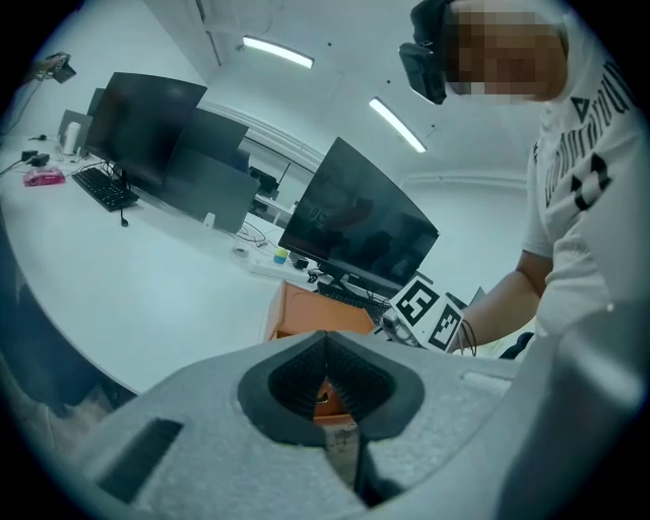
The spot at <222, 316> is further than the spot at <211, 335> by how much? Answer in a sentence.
My estimate is 47 millimeters.

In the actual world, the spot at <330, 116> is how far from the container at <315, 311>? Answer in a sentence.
They're about 3890 millimeters apart.

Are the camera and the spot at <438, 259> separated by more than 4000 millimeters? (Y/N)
N

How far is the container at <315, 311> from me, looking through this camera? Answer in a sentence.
The depth is 316 millimeters.

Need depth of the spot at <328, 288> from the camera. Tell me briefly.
Depth: 552 millimeters.

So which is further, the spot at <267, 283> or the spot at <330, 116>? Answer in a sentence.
The spot at <330, 116> is the farther one.

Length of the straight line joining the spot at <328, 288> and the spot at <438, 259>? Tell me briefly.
Approximately 2653 millimeters.

